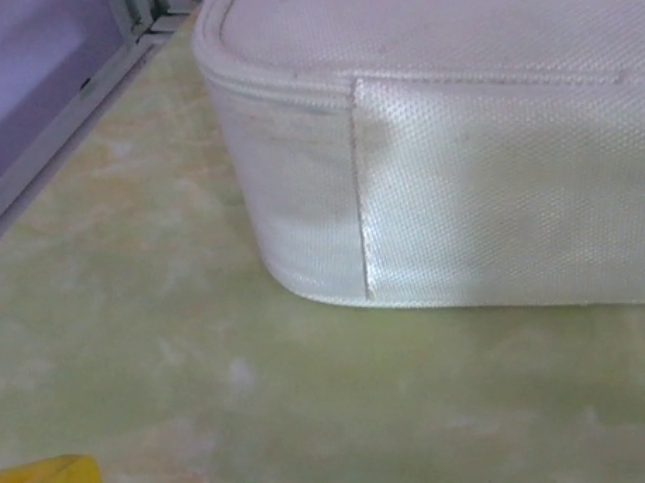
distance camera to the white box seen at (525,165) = 15 centimeters
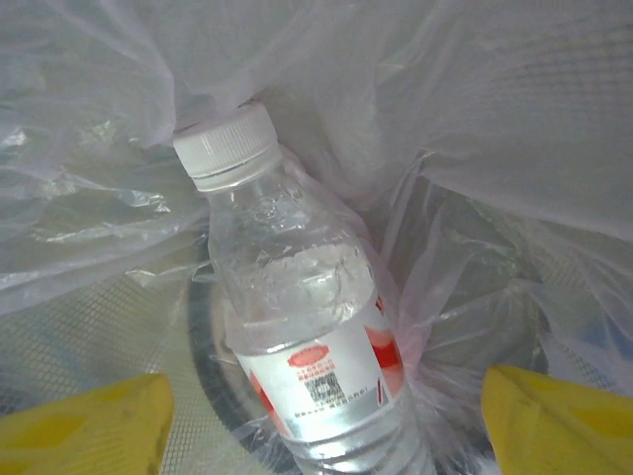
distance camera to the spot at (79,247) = 28 centimeters
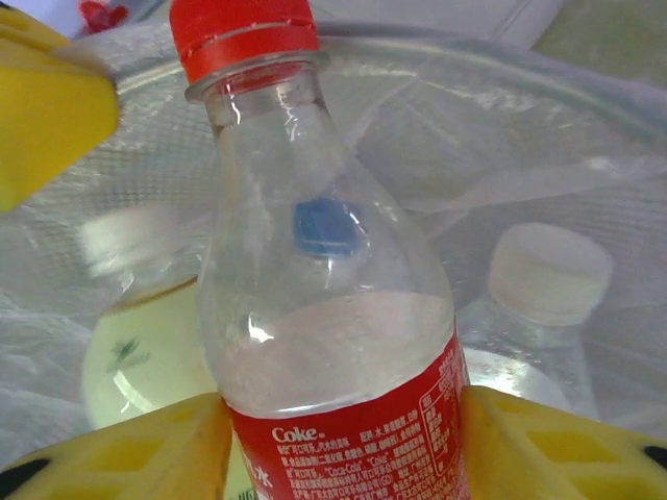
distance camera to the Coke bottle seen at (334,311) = 8 centimeters
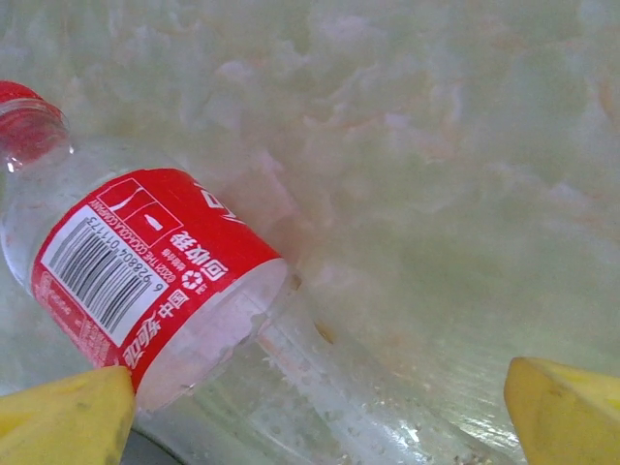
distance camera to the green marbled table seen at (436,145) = 11 centimeters
